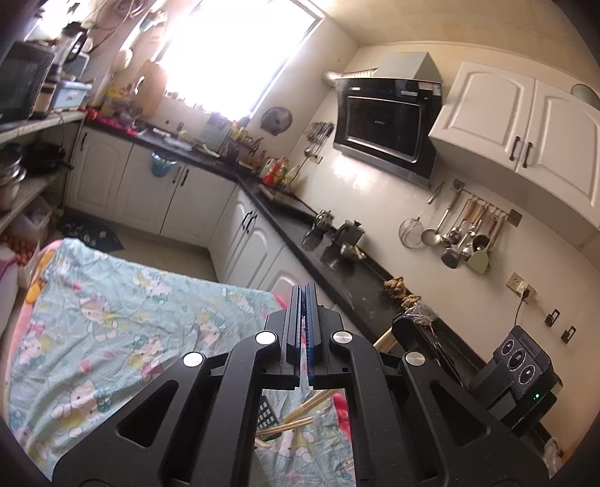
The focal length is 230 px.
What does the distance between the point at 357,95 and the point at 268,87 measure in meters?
1.006

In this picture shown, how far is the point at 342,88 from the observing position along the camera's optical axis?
4.624 ft

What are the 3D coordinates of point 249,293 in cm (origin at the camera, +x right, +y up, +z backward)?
(-16.9, -18.7, -76.2)

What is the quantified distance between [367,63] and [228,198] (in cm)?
191.0

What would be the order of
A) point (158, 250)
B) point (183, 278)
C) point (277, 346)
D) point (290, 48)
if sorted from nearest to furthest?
1. point (277, 346)
2. point (183, 278)
3. point (158, 250)
4. point (290, 48)

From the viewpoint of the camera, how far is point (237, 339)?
1.792 ft

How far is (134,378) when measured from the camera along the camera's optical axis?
283mm

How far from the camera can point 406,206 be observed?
122.0cm

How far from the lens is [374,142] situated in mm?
1354

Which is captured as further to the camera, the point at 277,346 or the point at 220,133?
the point at 220,133

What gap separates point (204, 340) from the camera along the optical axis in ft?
1.579

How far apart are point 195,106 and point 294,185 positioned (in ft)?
3.832

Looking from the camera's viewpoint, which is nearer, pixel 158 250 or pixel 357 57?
pixel 158 250

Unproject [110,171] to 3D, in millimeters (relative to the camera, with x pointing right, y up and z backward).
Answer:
(-1242, 446, -1096)

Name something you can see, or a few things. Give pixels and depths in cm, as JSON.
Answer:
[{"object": "black basket", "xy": [268, 412], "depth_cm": 29.6}, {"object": "bench", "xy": [113, 318], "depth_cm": 35.8}]

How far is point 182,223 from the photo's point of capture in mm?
1575

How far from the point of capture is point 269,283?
1068 mm

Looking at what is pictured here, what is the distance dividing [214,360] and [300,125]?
94.52 inches
